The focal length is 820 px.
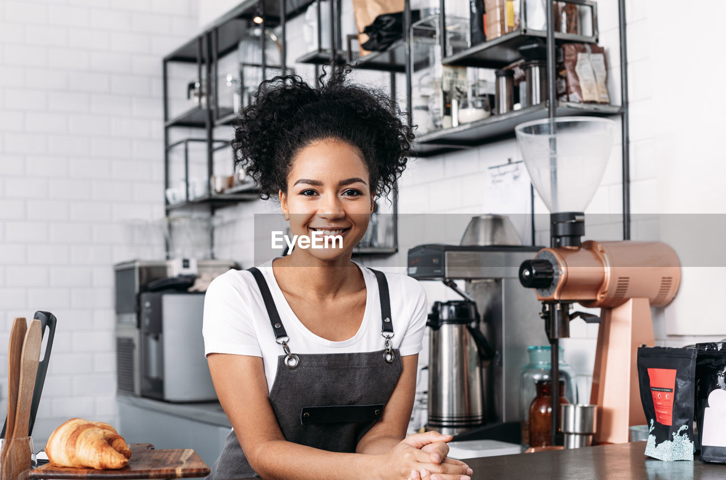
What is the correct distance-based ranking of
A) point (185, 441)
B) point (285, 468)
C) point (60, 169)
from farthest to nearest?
point (60, 169), point (185, 441), point (285, 468)

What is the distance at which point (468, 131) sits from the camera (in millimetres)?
2658

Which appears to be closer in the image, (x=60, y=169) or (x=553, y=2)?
(x=553, y=2)

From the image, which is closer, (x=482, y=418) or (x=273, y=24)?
(x=482, y=418)

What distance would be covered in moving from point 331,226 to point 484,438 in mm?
1073

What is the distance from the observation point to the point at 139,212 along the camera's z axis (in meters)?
4.83

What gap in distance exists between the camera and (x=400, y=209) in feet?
11.0

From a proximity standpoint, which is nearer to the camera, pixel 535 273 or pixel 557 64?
pixel 535 273

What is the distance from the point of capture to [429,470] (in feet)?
3.76

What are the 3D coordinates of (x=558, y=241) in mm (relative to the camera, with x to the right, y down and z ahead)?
(485, 3, 2043)

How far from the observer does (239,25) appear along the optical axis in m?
4.38

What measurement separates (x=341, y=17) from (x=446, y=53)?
1.09 m

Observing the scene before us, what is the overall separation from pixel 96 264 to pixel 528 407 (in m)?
3.08

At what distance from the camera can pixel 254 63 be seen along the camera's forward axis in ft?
13.3

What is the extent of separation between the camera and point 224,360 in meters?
1.43

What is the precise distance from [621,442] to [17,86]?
3.84m

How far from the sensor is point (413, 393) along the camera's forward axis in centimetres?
160

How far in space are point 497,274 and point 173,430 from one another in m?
1.95

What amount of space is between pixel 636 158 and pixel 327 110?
1148mm

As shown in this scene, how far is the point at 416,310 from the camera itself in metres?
1.63

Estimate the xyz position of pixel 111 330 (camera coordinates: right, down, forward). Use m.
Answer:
(-1.44, 0.52, 4.71)

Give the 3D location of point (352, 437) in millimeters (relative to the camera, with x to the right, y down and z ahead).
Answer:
(-20, 373, 1555)

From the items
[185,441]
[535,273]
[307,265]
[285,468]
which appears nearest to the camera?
[285,468]
